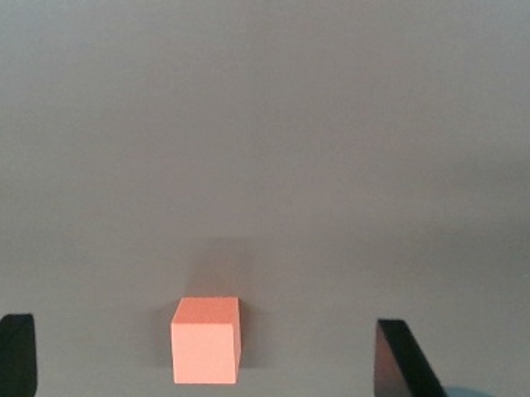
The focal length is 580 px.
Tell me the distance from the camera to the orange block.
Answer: around 55.1 cm
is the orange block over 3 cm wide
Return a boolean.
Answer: true
